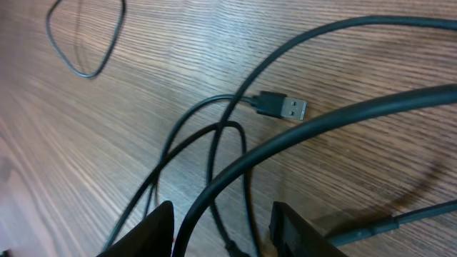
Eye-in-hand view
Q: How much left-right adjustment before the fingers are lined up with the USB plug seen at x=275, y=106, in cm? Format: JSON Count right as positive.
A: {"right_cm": 3.0}
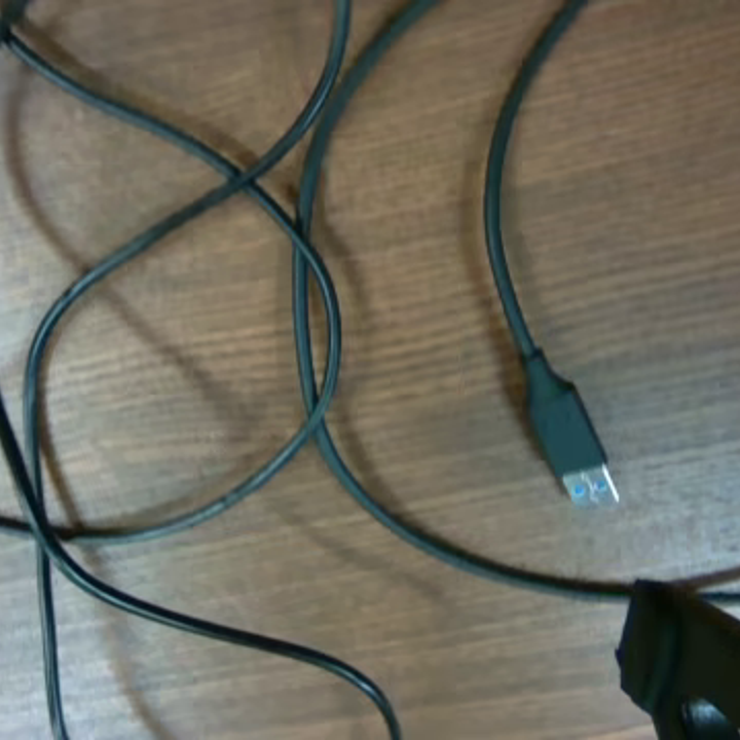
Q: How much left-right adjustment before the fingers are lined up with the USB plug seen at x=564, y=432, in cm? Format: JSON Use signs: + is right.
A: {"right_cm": 6.6}
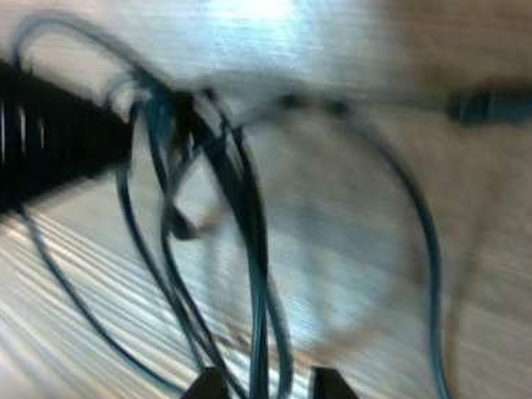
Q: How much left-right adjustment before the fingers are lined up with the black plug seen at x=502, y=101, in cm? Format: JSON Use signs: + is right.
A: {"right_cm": 6.7}
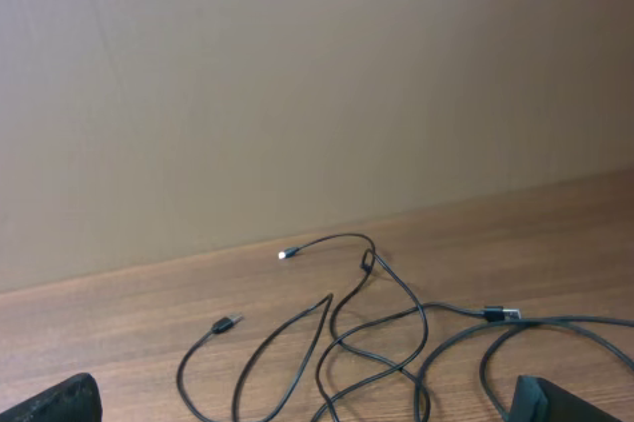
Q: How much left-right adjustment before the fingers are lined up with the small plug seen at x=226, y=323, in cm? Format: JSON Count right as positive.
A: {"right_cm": -9.4}
